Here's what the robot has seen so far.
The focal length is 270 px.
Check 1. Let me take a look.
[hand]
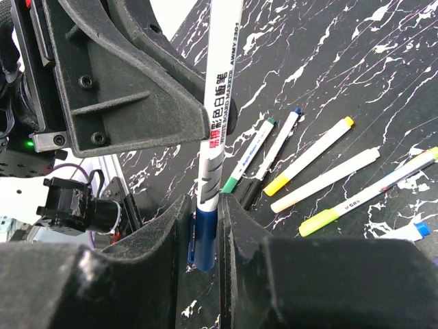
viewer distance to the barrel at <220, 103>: 102 millimeters
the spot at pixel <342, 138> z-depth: 287 millimeters
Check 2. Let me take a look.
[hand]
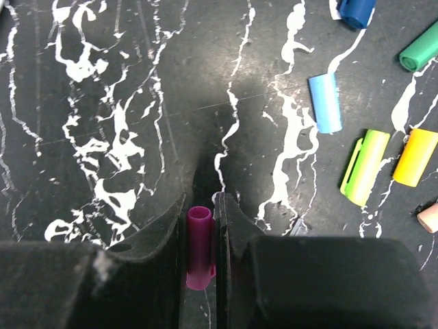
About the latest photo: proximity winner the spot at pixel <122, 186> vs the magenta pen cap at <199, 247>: the magenta pen cap at <199, 247>
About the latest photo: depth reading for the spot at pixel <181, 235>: 93 millimeters
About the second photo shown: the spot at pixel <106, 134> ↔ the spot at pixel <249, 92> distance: 88 millimeters
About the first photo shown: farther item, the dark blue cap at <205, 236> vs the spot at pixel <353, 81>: the spot at pixel <353, 81>
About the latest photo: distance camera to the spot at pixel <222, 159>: 160 millimeters
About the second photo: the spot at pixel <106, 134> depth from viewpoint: 162 millimeters
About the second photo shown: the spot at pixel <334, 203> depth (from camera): 161 millimeters
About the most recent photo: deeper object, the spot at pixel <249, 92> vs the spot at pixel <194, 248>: the spot at pixel <249, 92>
